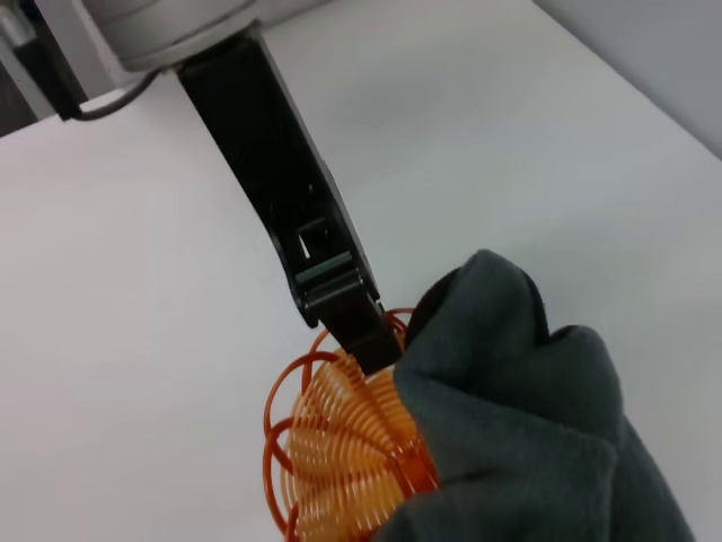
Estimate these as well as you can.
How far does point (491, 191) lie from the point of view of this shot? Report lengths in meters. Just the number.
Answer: 0.48
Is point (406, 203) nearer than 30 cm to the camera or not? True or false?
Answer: false
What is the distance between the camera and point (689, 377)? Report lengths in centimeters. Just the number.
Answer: 39
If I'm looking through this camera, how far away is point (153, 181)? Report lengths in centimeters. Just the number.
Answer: 52
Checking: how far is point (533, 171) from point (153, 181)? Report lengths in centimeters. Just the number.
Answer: 27
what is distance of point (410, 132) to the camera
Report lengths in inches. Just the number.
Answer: 21
